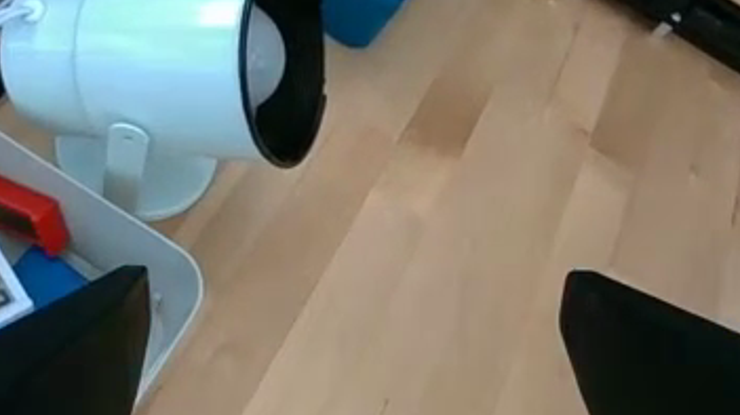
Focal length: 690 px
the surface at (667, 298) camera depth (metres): 0.56
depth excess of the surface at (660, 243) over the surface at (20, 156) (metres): 0.25
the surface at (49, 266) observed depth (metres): 0.37
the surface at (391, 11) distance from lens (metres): 0.51
